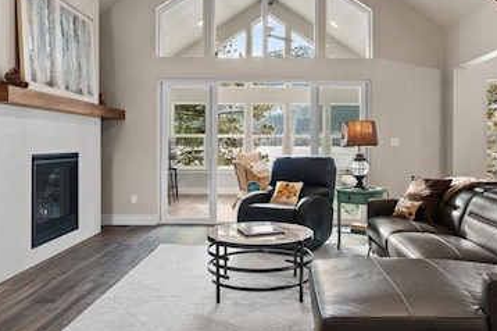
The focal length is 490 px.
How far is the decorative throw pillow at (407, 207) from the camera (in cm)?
447.7
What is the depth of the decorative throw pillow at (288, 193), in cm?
540.6
